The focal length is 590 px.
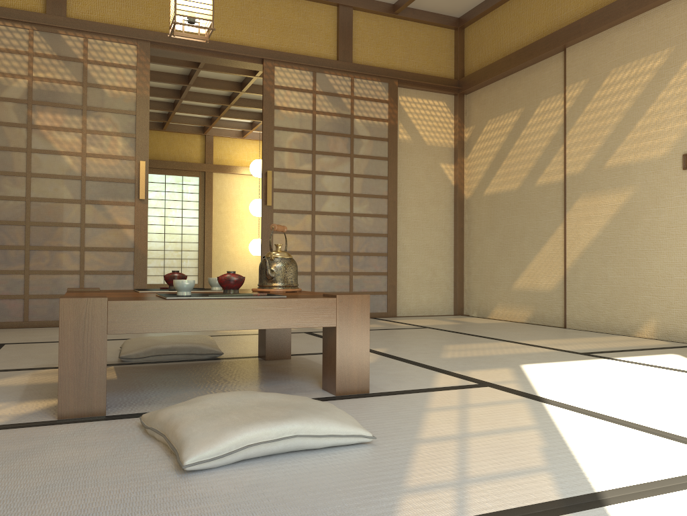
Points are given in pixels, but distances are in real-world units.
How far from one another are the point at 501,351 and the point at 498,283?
236 cm

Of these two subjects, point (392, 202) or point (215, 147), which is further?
point (215, 147)

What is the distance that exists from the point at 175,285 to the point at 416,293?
404cm

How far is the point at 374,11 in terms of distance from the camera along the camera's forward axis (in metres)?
5.65

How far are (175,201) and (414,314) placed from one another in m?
6.33

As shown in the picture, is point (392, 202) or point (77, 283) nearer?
point (77, 283)

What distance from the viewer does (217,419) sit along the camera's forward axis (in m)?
1.41

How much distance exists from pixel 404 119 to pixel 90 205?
2.98 m

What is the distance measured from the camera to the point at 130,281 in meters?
4.69

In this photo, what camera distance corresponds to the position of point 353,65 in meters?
5.53

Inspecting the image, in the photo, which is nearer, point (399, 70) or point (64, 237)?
point (64, 237)

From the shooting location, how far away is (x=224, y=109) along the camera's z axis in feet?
30.3

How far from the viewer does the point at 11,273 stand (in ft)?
14.3

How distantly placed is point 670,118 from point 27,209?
14.9ft

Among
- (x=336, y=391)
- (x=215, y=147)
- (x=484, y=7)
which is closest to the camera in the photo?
(x=336, y=391)

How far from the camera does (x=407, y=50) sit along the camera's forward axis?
5.84 m

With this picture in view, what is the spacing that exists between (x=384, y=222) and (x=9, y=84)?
3.23 meters

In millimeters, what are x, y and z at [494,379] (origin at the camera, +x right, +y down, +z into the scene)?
(605, 489, 2391)

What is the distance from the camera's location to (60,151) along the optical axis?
450 centimetres

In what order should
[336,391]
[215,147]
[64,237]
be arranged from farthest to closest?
1. [215,147]
2. [64,237]
3. [336,391]

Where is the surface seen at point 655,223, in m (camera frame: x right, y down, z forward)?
(2.09, -0.23, 3.99)

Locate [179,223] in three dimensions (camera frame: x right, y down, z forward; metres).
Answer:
(-2.96, -0.62, 10.72)

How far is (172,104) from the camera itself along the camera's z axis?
9.28 meters
